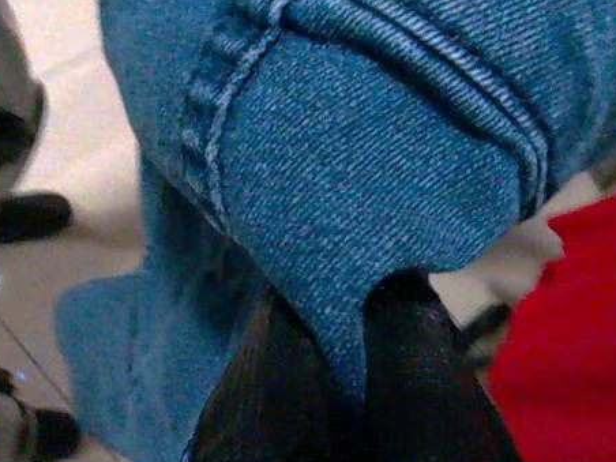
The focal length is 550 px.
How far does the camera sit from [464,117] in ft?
0.254

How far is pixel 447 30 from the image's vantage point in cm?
7.4

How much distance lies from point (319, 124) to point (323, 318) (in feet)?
0.085

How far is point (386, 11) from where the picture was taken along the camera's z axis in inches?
2.93

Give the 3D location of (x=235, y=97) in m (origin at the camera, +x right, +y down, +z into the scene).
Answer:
(-0.011, -0.019, 0.079)

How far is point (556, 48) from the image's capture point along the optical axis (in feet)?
0.263

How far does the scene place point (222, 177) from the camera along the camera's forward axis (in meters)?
0.080

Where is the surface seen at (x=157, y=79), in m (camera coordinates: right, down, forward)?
(-0.025, -0.025, 0.091)

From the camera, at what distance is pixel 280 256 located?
7.3 centimetres

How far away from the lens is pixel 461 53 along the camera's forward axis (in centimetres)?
7.4

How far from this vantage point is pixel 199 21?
8.5 centimetres

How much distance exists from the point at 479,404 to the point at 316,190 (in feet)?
0.106

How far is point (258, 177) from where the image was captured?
0.251 ft

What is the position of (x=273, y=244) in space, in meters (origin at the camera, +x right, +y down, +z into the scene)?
(-0.005, 0.002, 0.074)

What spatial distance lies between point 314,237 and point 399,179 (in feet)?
0.047
